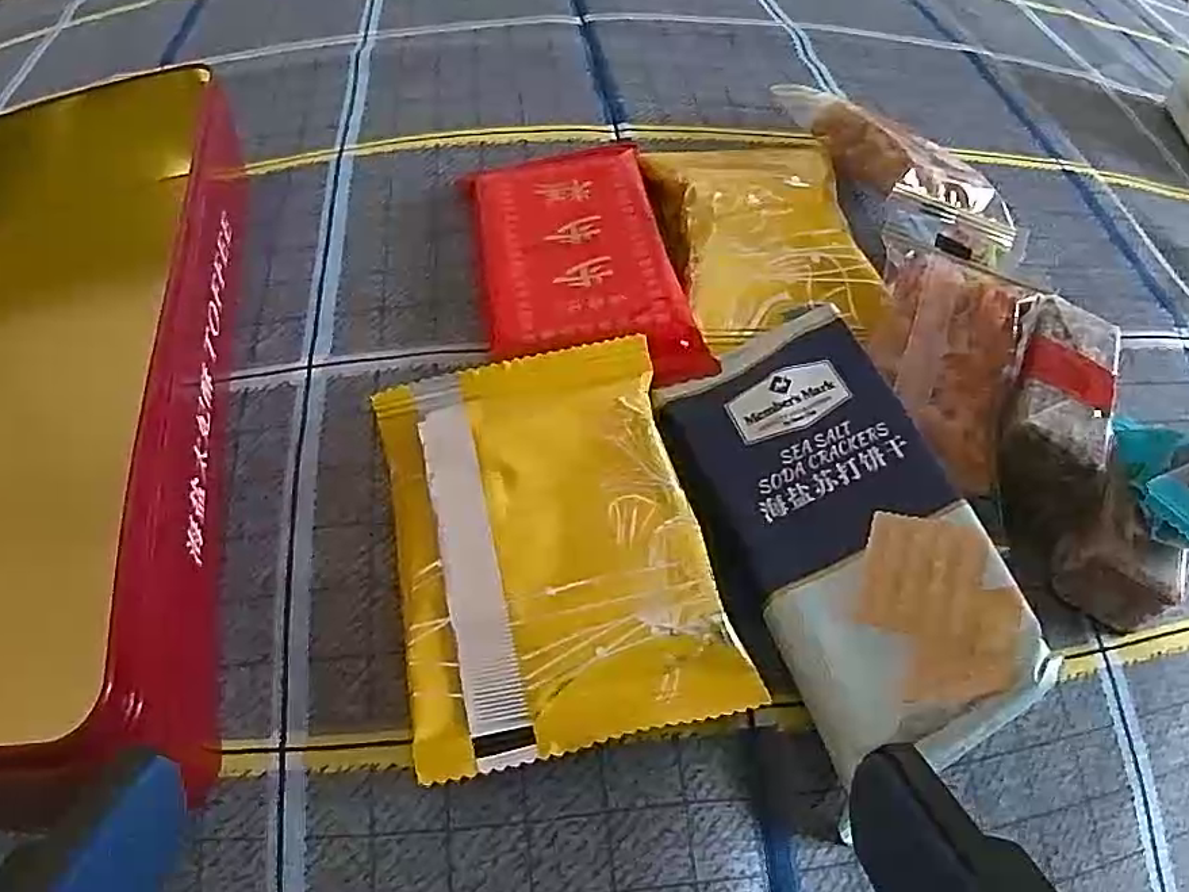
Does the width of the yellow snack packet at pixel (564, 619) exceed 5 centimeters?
yes

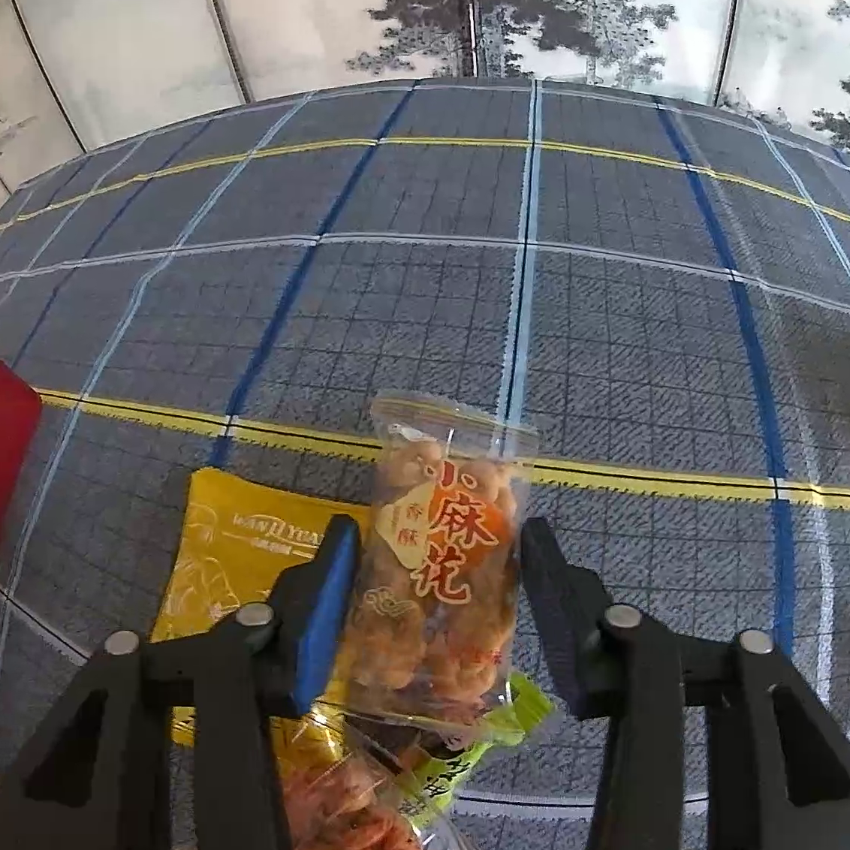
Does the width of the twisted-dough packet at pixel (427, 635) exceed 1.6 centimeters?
yes

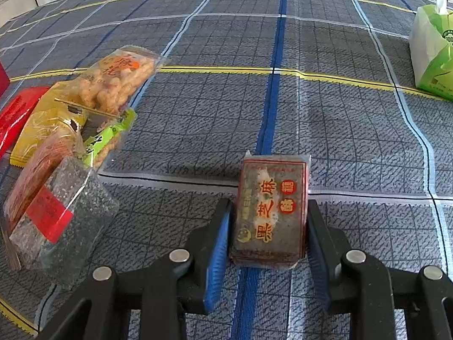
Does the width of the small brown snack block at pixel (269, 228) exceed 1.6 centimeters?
yes

